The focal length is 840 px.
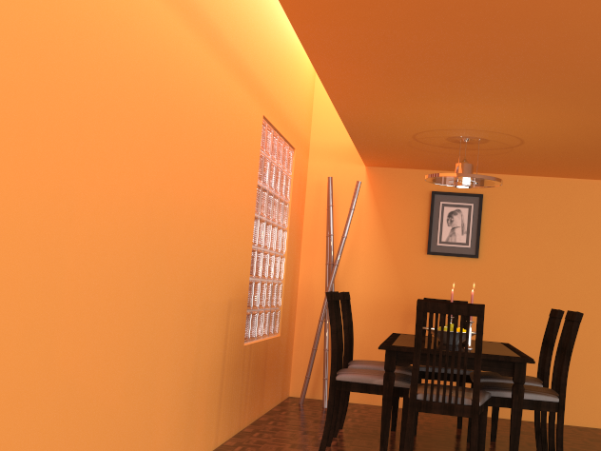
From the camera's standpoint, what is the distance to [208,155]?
3567 millimetres

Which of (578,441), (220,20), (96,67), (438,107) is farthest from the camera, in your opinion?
(578,441)

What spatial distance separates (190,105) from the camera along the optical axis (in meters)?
3.27

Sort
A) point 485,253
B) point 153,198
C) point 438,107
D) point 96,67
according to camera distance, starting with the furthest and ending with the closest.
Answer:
point 485,253 > point 438,107 > point 153,198 > point 96,67

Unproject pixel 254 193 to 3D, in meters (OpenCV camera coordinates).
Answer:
(-0.24, -0.17, 4.49)

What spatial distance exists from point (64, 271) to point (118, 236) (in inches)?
15.0

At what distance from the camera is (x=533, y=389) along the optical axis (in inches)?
155

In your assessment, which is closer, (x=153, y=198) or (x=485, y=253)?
(x=153, y=198)

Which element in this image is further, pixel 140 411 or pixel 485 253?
pixel 485 253

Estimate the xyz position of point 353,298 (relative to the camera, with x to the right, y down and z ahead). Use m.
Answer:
(0.38, 0.53, 6.09)

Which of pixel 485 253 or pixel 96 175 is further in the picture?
pixel 485 253

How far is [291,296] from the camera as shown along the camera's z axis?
5.89m

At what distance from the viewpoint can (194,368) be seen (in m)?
3.56

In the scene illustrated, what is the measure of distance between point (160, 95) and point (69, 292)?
90 cm

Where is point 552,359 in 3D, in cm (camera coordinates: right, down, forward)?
(176, 93, 584)

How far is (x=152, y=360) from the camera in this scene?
301 cm

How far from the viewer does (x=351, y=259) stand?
611 centimetres

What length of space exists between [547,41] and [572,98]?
2.72 ft

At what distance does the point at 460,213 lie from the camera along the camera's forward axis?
6.00 meters

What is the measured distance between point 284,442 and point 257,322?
794mm

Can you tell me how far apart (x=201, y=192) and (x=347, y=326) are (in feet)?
4.91

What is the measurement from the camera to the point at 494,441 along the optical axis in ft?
15.9

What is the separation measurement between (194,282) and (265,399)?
1935 millimetres
